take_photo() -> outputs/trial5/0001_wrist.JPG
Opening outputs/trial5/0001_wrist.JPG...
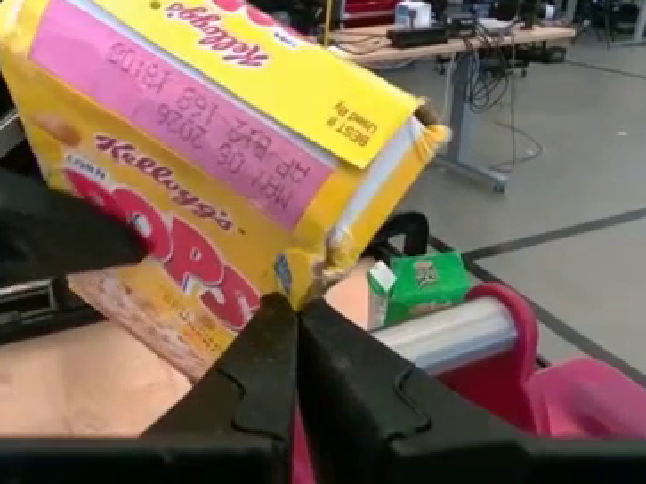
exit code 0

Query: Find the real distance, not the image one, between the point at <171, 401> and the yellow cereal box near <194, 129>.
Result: 46 cm.
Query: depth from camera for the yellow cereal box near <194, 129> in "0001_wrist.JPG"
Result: 10 cm.
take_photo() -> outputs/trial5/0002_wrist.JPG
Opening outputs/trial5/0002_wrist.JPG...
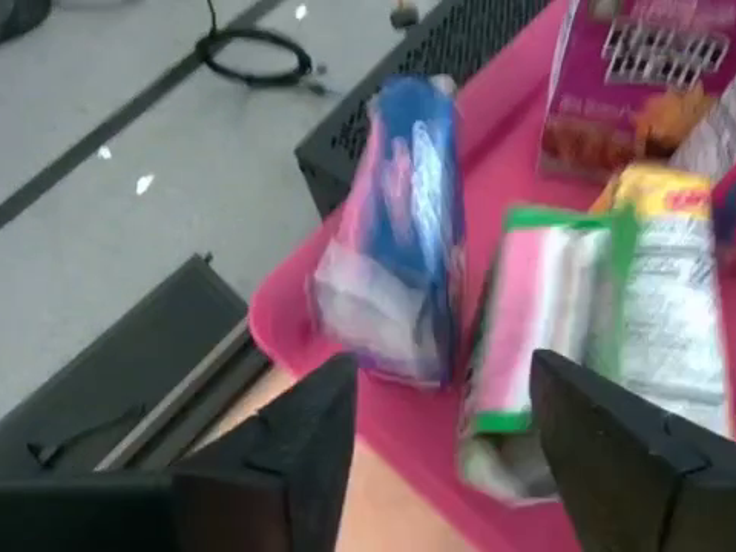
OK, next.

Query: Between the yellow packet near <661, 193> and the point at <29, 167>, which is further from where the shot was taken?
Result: The point at <29, 167>.
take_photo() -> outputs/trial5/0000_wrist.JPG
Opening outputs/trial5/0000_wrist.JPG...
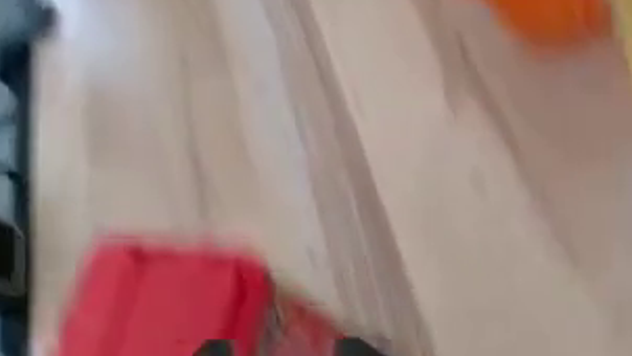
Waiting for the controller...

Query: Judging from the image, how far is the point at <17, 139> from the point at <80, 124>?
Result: 6 cm.
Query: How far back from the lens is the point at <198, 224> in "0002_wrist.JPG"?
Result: 128 cm.
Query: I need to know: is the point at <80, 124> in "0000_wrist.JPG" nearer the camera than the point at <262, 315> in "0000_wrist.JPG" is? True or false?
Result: False.
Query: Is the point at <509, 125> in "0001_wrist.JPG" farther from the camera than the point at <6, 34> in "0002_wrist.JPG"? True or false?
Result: True.
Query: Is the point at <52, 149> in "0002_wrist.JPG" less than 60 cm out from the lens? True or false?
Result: False.
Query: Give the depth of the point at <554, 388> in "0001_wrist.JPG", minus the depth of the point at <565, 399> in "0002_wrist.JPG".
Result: 41 cm.
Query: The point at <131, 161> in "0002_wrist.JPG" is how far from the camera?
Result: 139 cm.
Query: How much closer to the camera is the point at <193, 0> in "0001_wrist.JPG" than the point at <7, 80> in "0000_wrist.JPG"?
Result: 35 cm.
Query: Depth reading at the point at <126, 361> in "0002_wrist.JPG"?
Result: 65 cm.
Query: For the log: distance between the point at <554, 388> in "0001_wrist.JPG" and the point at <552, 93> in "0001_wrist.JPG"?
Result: 464 cm.
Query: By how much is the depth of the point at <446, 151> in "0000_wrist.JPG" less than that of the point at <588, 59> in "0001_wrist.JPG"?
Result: 530 cm.
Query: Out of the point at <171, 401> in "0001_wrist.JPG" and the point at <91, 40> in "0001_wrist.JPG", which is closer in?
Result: The point at <91, 40> in "0001_wrist.JPG".
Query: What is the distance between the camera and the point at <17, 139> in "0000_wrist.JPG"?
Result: 40 cm.
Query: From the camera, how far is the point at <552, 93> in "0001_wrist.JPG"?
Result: 468 cm.
